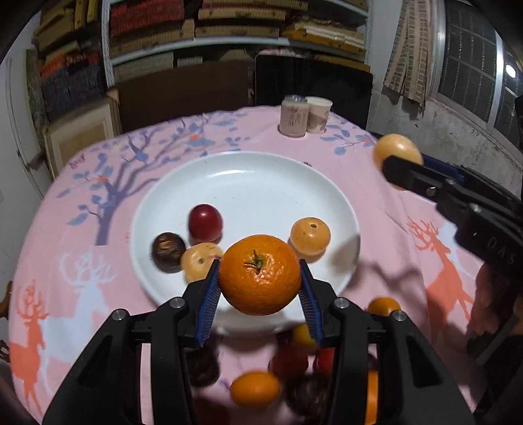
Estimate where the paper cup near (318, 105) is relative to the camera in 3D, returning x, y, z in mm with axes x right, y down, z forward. (142, -259, 408)
